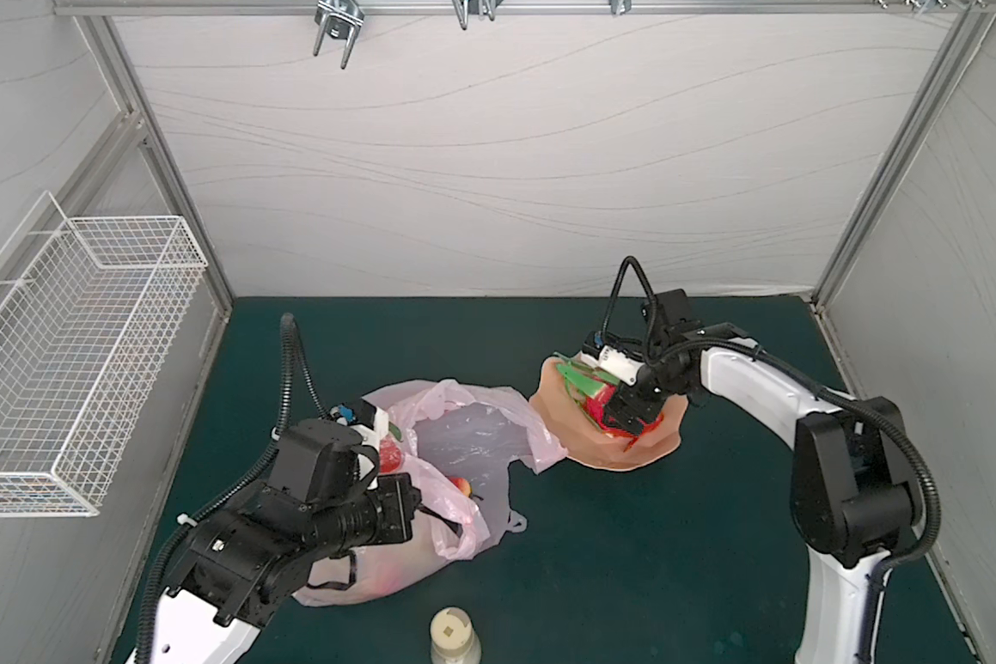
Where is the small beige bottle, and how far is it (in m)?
(456, 651), 0.737 m
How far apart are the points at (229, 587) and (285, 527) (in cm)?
6.8
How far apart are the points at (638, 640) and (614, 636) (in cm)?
3.0
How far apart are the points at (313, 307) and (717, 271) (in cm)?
79.6
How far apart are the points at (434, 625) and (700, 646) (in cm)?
36.1
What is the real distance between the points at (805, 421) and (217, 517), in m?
0.504
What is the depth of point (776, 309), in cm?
125.9
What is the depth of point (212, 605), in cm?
45.1
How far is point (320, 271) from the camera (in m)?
1.255
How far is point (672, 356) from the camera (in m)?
0.751
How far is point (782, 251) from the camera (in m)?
1.201
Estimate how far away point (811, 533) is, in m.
0.580
